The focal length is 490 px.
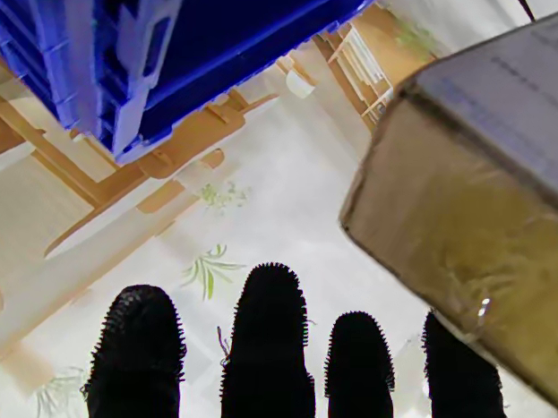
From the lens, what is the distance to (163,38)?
137 mm

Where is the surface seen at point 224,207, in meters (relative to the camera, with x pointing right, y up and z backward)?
(-0.070, 0.001, -0.690)

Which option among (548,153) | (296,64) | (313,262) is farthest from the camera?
(296,64)

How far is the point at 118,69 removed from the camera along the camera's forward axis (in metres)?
0.162

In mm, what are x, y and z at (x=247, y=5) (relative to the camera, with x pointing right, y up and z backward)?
(-16, 116, -295)

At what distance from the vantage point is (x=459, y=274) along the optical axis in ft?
0.311

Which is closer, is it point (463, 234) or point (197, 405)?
point (463, 234)

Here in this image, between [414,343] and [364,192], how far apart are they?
667 mm

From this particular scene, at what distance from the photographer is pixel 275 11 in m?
0.300

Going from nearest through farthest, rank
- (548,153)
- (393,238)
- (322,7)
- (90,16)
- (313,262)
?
(548,153)
(393,238)
(90,16)
(322,7)
(313,262)

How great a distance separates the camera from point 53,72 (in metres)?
0.185

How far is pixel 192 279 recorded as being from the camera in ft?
2.072

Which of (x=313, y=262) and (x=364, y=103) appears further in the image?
(x=364, y=103)

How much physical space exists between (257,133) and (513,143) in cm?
70.0

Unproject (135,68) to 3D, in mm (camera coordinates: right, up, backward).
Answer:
(-38, 38, -147)

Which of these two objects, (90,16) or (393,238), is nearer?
(393,238)

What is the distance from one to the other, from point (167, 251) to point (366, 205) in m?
0.557

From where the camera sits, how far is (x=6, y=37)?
0.201 metres

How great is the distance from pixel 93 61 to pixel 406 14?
3.280 ft

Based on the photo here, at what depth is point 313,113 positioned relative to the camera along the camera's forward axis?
2.776ft

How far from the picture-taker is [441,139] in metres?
0.085

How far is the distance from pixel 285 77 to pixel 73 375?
1.784 ft

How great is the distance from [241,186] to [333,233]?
0.153 metres
